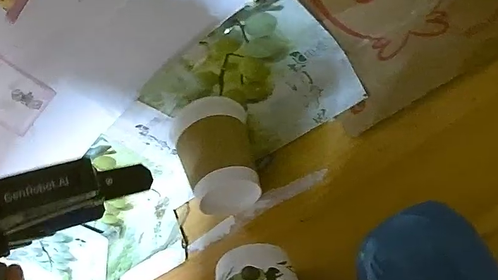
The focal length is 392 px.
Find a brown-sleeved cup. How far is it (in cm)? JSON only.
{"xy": [217, 154], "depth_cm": 29.8}
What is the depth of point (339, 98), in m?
0.313
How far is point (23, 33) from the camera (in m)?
0.248
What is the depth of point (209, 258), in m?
0.343
